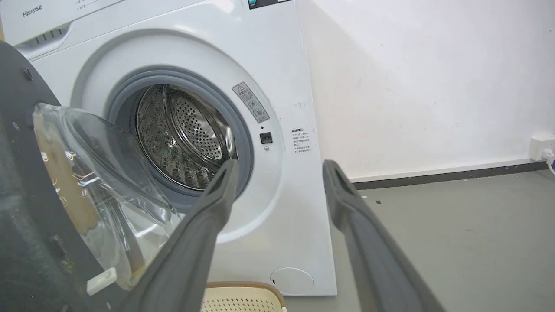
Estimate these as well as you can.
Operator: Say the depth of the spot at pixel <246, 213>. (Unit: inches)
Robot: About 19.4 in.
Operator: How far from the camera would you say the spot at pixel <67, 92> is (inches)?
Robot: Estimated at 16.2 in.
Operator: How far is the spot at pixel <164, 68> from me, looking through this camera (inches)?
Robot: Approximately 15.2 in.
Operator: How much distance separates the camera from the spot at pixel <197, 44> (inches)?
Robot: Roughly 14.1 in from the viewpoint.
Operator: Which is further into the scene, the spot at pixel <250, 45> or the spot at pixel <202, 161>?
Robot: The spot at pixel <202, 161> is further.
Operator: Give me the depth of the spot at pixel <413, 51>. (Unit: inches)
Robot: Its depth is about 29.0 in.
